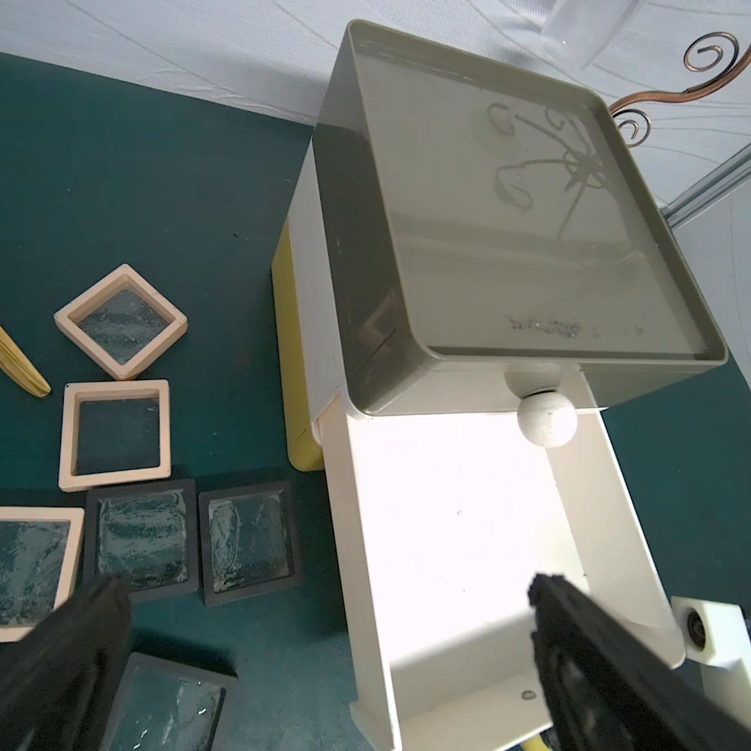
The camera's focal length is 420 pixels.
Give the lateral move that would center the gripper on the white ball knob at pixel <546, 415>. Tell me briefly.
Probably 10.8 cm right.
Report the distance the white ball knob at pixel <546, 415> lies ahead of the fingertips along the gripper's heading. Tell me briefly.
About 11.5 cm, forward only.
